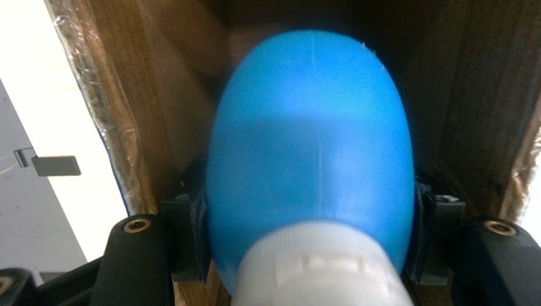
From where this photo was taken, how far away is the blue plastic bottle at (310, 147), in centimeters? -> roughly 6.8 centimeters
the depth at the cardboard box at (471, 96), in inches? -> roughly 3.4 inches
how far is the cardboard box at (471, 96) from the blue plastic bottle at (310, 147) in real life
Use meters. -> roughly 0.058 meters
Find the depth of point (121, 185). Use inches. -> roughly 2.8 inches
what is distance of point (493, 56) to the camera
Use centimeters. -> roughly 7.6 centimeters
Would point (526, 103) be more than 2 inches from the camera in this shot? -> yes
